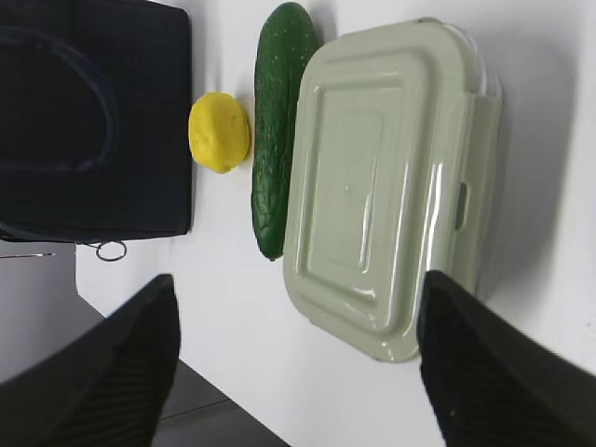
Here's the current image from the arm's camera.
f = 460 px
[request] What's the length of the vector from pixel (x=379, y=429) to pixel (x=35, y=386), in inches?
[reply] Approx. 9.6 in
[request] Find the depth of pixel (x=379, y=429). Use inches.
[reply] Approx. 10.8 in
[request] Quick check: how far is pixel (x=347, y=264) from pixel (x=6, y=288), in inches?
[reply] Approx. 38.6 in
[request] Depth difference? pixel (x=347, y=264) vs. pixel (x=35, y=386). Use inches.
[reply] Approx. 5.6 in
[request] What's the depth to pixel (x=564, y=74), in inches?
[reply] Approx. 7.6 in
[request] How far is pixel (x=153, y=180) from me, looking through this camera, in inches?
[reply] Approx. 17.1 in
